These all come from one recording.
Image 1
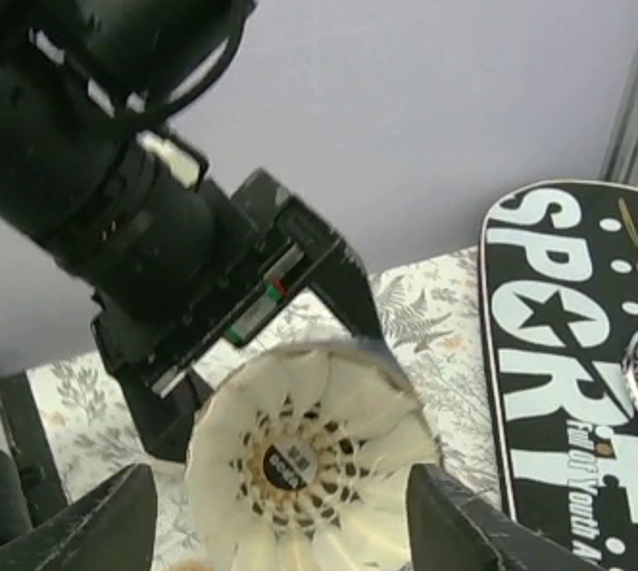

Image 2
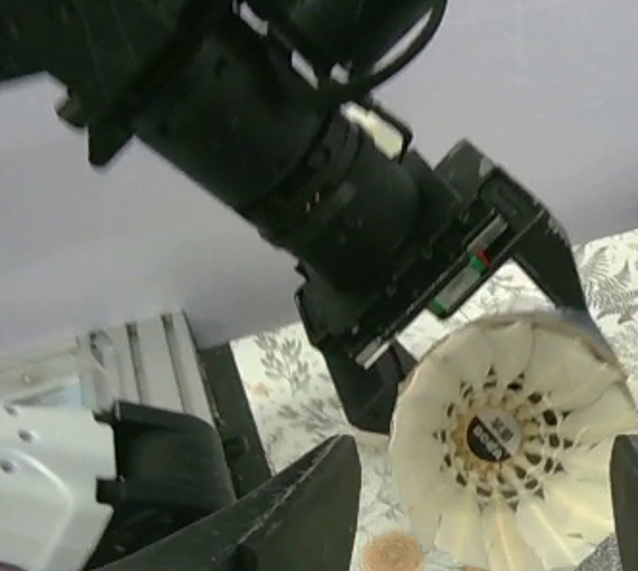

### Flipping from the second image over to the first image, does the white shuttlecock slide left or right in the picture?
left

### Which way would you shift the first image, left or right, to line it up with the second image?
right

